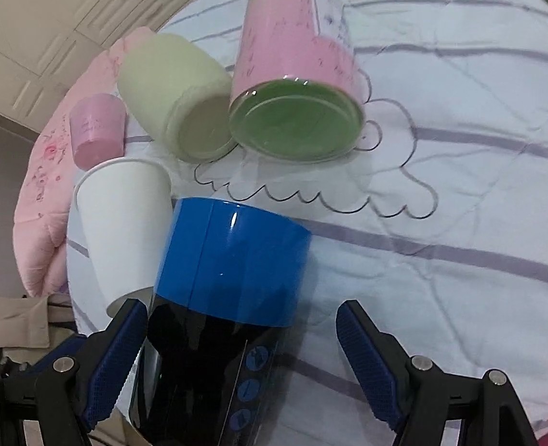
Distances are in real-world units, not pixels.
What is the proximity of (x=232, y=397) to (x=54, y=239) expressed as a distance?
0.971 meters

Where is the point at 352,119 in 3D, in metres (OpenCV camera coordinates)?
(0.036, -0.046, 0.125)

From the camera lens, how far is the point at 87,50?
1.372 m

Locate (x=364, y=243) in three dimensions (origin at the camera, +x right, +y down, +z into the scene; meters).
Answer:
(0.043, 0.009, 0.136)

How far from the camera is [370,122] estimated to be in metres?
0.152

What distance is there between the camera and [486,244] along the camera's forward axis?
0.106 m

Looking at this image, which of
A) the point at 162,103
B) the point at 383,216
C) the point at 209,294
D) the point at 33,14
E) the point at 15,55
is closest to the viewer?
the point at 209,294

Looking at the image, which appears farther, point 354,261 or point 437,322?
point 354,261

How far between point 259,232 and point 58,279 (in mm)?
1110

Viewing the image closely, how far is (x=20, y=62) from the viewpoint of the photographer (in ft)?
3.760

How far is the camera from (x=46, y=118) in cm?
155.3

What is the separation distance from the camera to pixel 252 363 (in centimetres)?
10.2

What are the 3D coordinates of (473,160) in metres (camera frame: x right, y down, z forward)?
(0.097, -0.030, 0.118)

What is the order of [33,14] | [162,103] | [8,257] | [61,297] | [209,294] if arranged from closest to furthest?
[209,294] < [162,103] < [61,297] < [33,14] < [8,257]

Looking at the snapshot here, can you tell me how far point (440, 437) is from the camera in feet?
0.154

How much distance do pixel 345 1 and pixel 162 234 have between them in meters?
0.230

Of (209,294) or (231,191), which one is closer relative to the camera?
(209,294)

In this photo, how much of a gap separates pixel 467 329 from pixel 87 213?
0.703 feet

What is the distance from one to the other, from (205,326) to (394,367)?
6.4 centimetres

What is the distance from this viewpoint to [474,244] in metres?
0.109

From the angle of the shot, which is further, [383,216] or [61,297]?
[61,297]

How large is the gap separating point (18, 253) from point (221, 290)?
115.4cm

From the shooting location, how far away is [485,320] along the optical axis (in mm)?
96
